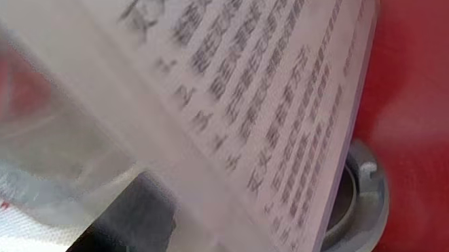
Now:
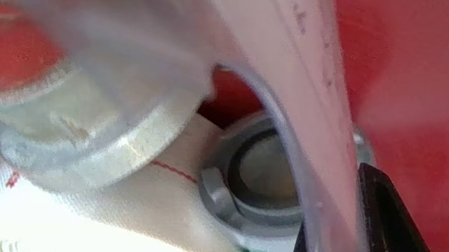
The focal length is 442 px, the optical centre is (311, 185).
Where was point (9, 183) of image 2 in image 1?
[4, 204]
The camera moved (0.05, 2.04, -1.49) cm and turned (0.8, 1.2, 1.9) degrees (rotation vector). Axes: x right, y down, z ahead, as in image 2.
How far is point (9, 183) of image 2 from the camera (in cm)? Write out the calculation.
Match in image 1: (4, 204)
Lens distortion: small
With the camera's turn undone = (4, 204) rotated by (-0.8, -1.2, -1.9) degrees = (-9, 221)
Disparity in y = 221 - 183 = 38 px
Pixels from centre = 221 - 185 = 36 px
Depth = (focal length * move down - pixels from centre * move ahead) / disparity = (442 * 2.04 - 36 * (-1.49)) / 38 = (901.68 - (-53.64)) / 38 = 955.32 / 38 = 25.1 cm
